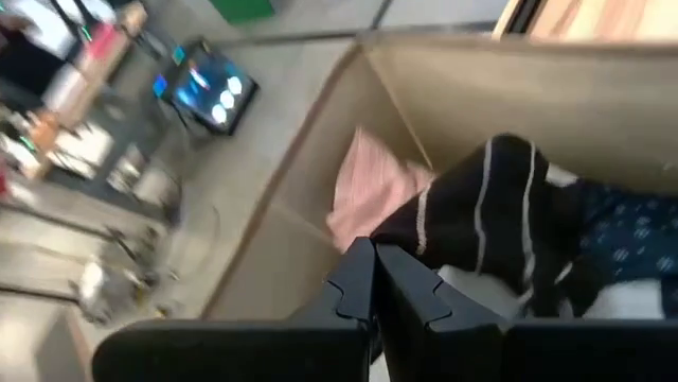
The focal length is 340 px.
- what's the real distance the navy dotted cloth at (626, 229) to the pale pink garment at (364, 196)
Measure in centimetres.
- ~14.7 cm
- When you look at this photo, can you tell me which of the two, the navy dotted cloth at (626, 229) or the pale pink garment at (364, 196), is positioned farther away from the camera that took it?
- the pale pink garment
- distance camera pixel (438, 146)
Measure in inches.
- ~12.5 in
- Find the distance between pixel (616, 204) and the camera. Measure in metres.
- ~0.184 m
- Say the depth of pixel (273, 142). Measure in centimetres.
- ~217.2 cm
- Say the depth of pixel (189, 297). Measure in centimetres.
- ~201.9 cm
